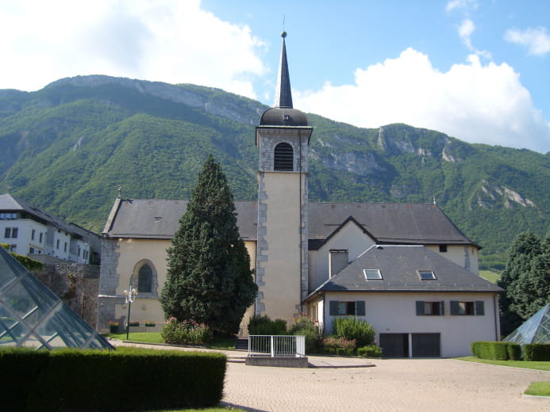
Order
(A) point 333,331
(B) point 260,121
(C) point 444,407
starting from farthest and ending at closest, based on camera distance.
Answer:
(B) point 260,121, (A) point 333,331, (C) point 444,407

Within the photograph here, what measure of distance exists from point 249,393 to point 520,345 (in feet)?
56.9

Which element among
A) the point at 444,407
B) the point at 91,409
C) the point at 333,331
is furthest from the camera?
the point at 333,331

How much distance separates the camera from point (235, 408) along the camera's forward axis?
11891 mm

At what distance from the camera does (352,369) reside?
22297mm

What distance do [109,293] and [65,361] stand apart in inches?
1188

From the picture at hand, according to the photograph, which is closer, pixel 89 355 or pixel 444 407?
pixel 89 355

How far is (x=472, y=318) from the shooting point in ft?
104

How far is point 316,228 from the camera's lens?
136ft

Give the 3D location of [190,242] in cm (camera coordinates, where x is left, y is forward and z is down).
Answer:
(494, 3291, 217)

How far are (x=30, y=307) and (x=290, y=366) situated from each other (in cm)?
1289

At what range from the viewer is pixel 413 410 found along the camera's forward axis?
41.7 feet

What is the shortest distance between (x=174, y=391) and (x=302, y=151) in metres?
27.3

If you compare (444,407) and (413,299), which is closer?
(444,407)

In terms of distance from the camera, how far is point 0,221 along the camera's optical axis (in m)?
60.8

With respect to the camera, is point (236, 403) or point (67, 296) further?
point (67, 296)

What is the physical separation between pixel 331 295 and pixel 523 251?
23065 mm

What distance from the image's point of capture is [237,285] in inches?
1291

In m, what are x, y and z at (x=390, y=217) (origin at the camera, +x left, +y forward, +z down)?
(-8.77, 42.69, 0.88)

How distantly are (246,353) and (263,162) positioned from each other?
48.8 feet

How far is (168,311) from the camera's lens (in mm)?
32062

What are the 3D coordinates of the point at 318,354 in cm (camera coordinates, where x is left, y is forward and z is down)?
(-226, 2895, 769)

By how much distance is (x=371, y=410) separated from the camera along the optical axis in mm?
12609
